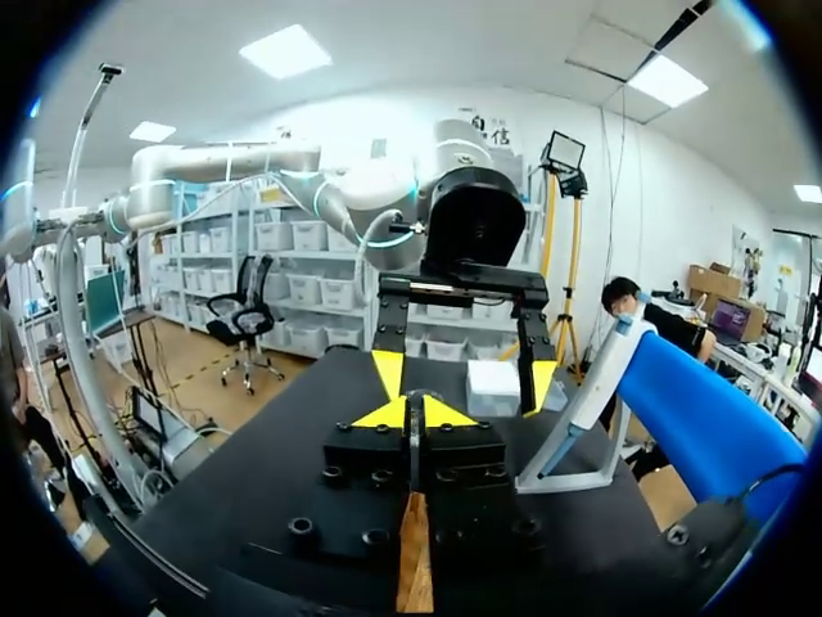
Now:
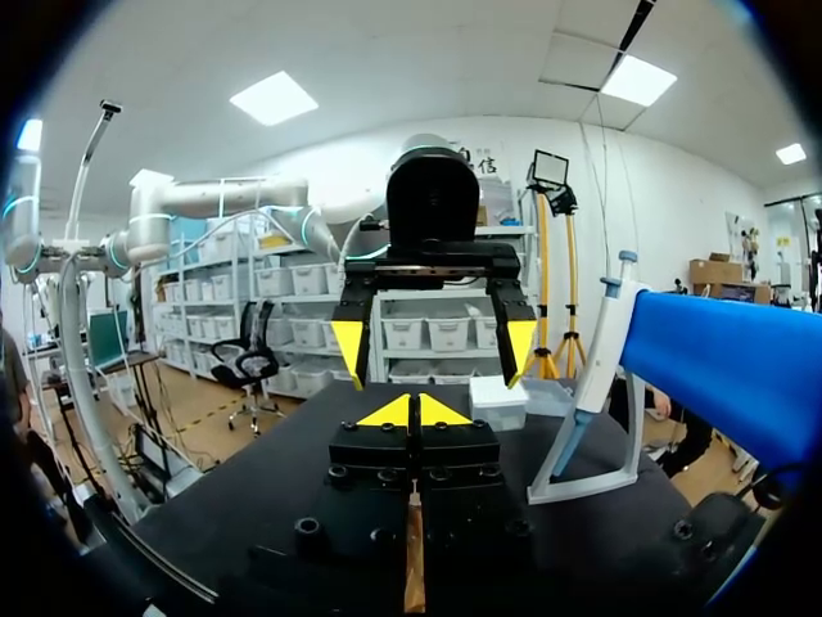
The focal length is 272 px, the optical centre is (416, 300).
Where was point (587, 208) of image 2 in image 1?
[596, 195]
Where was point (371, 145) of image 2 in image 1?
[383, 102]
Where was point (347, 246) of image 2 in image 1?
[368, 235]
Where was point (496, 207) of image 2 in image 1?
hidden
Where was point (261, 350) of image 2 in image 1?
[257, 306]
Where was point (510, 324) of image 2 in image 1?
[535, 363]
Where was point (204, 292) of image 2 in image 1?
[202, 244]
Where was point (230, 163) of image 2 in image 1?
[235, 115]
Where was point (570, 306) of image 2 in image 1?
[567, 289]
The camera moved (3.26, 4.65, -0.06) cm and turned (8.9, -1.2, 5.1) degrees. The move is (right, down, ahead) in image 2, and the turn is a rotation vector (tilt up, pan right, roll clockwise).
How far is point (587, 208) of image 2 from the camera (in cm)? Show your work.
Same point in image 1: (596, 195)
Lens distortion: too large to triangulate
Depth by eye ≈ 203.7 cm
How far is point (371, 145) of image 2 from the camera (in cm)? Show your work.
Same point in image 1: (383, 102)
Lens distortion: too large to triangulate
Depth by eye ≈ 236.5 cm
